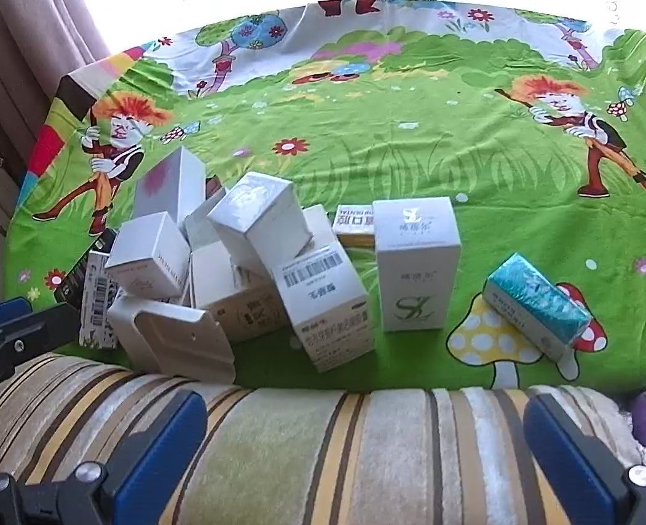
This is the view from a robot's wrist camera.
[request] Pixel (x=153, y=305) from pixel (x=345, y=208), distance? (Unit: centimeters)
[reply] 16.1
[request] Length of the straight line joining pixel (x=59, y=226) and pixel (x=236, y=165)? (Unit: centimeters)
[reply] 22.9
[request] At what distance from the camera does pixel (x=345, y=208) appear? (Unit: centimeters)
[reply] 29.6
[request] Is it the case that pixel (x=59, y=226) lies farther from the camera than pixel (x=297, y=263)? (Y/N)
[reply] Y
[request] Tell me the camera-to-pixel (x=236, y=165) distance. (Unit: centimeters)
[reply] 39.1
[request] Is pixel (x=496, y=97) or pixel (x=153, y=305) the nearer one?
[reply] pixel (x=153, y=305)
